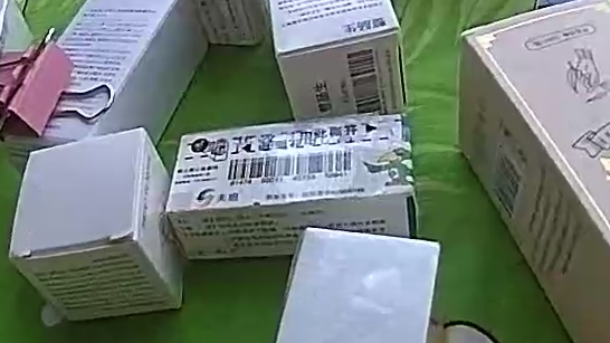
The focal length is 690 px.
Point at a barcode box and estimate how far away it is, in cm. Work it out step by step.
Location: (334, 26)
Edges: (272, 31), (396, 17)
Size in pixels = sqrt((396 - 272)^2 + (31 - 17)^2) = 125 px
Actual size: about 4.0 cm
Depth = focal length * actual size / size in pixels = 690 * 4.0 / 125 = 22.1 cm
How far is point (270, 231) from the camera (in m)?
0.20
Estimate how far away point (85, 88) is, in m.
0.21
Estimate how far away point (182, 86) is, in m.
0.25
